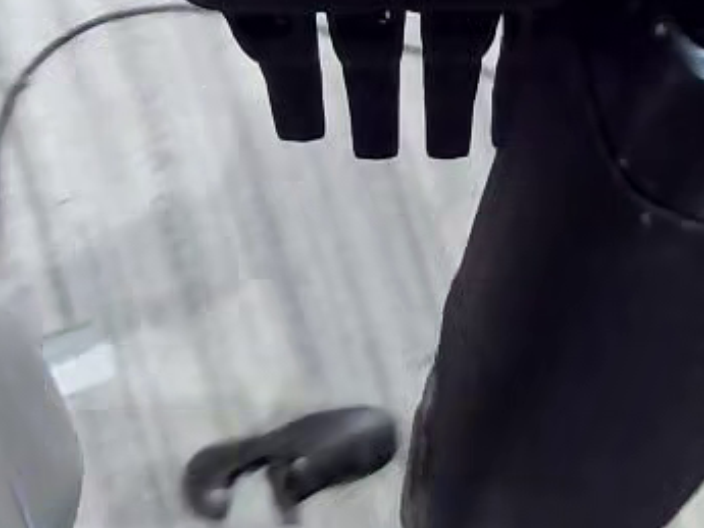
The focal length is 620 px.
Prompt: Report the depth value at pixel <60, 115>. Reply in plain English.
Response: The camera sees pixel <60, 115> at a depth of 59.1 cm.

Prompt: What distance separates pixel <558, 443> from the camera? Reply in plain English.
Response: In this image, the depth of pixel <558, 443> is roughly 6.9 cm.

Prompt: camera to pixel <107, 217> distance pls
Reply in plain English.
Response: Pixel <107, 217> is at a depth of 59.8 cm.

